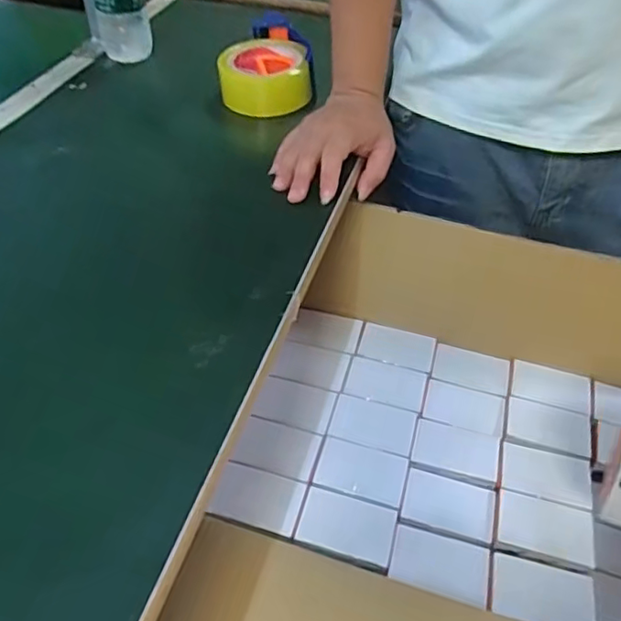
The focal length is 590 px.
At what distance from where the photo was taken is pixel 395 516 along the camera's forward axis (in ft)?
2.02

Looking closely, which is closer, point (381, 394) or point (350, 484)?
point (350, 484)

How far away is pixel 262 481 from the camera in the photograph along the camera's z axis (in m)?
0.62

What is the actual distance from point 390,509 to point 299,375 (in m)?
0.19

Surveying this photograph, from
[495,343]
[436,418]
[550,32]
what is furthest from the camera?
[495,343]

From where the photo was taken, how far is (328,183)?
574mm

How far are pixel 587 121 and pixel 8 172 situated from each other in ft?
1.92

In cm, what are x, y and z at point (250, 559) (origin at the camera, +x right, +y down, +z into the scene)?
(-5.7, 23.4, 55.4)

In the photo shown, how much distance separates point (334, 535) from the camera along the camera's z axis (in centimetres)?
60.0

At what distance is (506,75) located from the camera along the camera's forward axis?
58.5 centimetres

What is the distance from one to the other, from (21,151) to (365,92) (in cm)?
37.1

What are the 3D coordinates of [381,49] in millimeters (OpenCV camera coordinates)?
(74, -273, 615)

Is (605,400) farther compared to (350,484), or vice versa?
(605,400)

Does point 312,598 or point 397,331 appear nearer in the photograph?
point 312,598

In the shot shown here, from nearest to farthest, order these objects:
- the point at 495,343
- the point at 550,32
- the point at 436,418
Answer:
the point at 550,32 < the point at 436,418 < the point at 495,343

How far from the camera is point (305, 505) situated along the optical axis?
2.021 ft

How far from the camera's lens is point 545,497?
0.63 metres

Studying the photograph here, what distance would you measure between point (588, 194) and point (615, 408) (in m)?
0.26

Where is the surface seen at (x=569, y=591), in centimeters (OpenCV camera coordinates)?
(24.5, 26.6, 55.7)

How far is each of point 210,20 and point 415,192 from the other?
0.42 meters

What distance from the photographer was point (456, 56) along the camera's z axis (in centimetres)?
59.8

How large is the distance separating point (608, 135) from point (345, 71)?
27.7 centimetres

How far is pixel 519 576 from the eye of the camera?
0.57m
